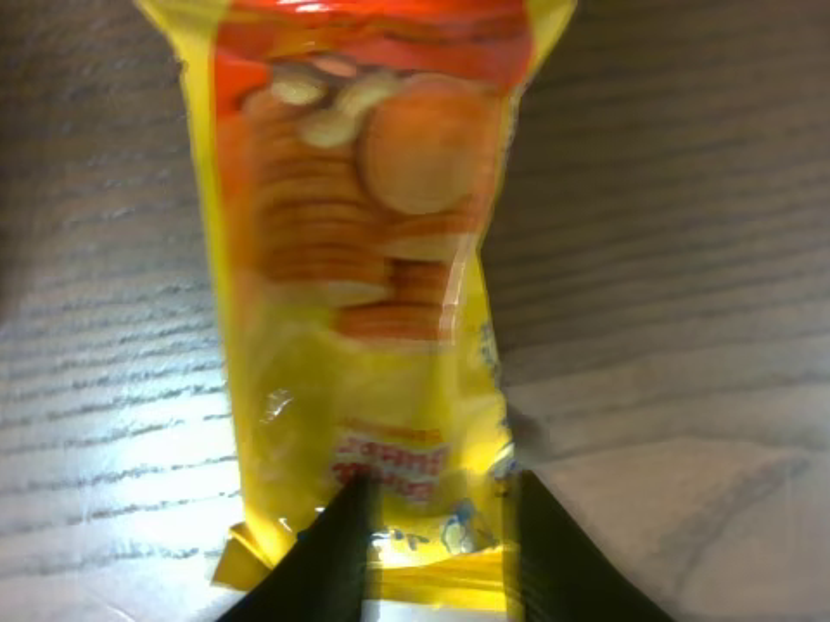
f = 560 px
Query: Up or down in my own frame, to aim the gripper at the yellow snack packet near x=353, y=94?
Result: up
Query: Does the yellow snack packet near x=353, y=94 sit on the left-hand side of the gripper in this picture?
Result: yes
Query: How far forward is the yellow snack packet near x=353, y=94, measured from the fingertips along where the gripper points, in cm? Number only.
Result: 1.0
